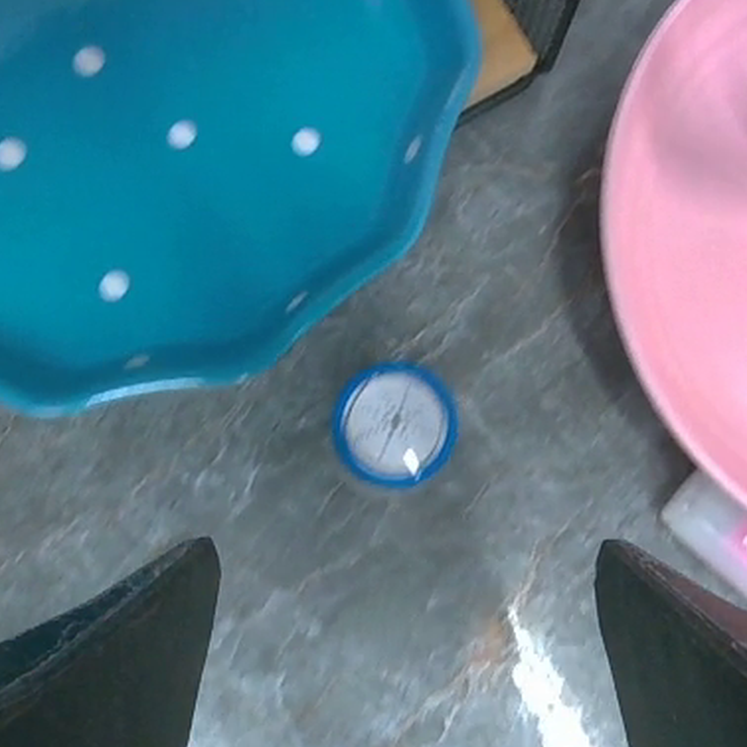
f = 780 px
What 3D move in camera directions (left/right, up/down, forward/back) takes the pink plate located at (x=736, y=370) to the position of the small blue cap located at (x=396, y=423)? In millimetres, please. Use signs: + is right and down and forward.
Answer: (-98, 18, -59)
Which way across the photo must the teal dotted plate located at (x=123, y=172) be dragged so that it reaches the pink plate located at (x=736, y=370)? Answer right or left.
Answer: right
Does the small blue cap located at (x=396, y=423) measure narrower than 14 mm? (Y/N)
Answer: N
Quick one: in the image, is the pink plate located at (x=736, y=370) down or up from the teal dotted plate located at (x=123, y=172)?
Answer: down
